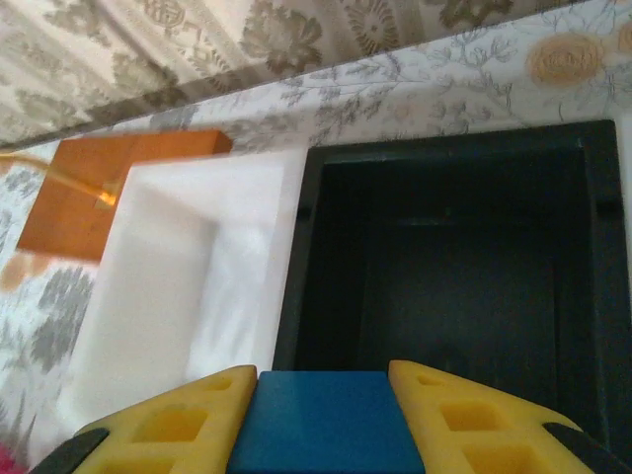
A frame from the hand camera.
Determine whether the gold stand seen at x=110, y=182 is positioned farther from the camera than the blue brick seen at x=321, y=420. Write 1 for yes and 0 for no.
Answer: 1
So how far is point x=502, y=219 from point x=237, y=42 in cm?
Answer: Looks like 24.1 cm.
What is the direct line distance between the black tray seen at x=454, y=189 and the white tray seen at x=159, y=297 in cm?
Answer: That's roughly 18.7 cm.
